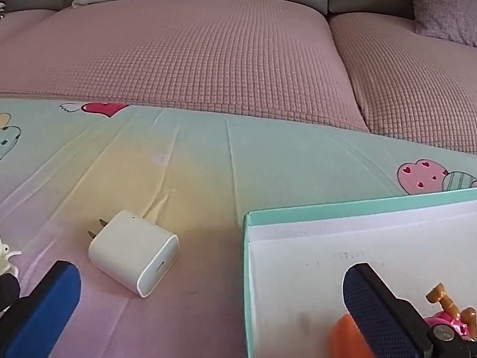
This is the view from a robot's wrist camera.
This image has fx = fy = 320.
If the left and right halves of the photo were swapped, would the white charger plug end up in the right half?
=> Yes.
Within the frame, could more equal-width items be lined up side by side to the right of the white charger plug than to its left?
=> Yes.
